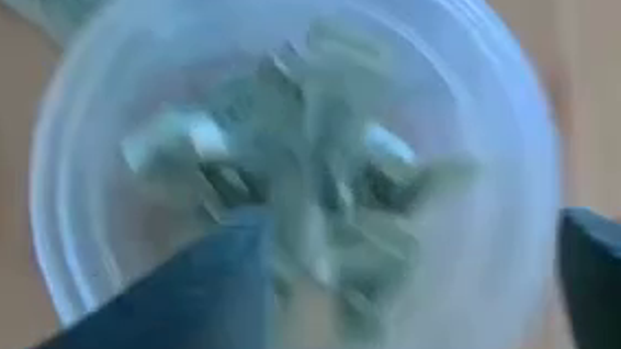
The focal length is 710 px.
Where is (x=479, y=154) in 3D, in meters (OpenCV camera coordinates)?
(0.039, -0.005, 0.161)

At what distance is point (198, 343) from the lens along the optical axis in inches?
2.90

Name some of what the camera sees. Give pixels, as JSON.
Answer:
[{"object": "clear cup", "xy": [303, 156]}]

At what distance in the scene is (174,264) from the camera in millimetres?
87

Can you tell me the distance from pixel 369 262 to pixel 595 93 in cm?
12.8

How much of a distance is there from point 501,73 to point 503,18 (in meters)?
0.096

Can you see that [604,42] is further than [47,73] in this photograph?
Yes

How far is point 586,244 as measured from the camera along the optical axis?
0.304 ft

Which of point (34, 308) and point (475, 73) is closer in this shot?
point (475, 73)

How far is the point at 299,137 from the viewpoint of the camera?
16.6 centimetres

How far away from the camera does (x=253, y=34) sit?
161mm

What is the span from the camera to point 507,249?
154 millimetres

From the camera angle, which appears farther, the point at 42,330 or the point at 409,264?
the point at 42,330

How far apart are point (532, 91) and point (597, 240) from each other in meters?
0.067

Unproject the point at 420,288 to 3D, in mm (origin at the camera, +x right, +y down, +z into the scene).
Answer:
(25, 25, 159)

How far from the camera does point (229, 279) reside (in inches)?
3.30

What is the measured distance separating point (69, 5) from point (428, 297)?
0.141m

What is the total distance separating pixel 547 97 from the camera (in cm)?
24.2
